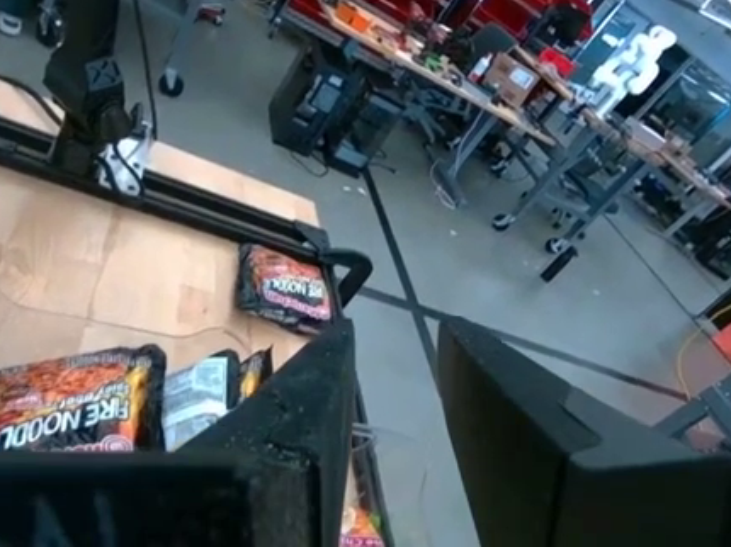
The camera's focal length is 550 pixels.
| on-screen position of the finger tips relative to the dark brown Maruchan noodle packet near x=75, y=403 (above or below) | above |
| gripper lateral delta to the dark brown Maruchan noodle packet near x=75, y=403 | 22 cm left |
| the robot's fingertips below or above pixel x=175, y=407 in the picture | above |
